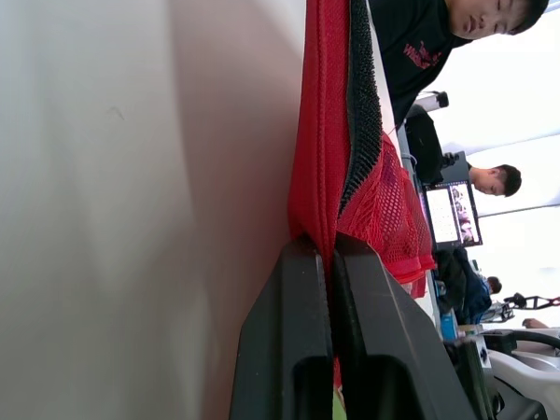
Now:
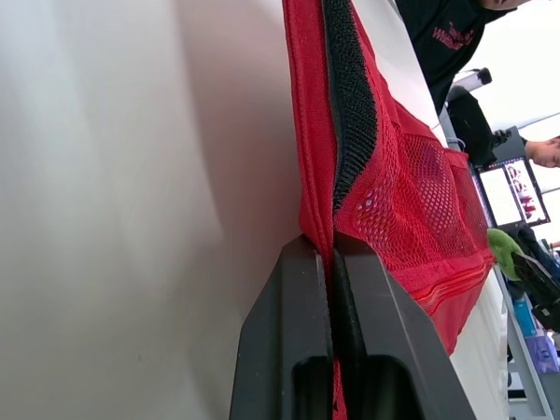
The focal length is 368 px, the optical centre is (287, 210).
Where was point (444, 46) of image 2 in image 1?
[412, 63]
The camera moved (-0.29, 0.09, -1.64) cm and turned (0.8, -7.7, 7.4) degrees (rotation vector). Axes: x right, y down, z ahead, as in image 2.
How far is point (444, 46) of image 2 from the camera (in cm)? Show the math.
In image 1: (412, 63)
Lens distortion: small
Without the rotation = (412, 63) rotated by (-0.8, 7.7, -7.4) degrees = (448, 42)
Parallax in x = 448 - 444 = 4 px, too small to triangulate
Depth ~ 98.9 cm
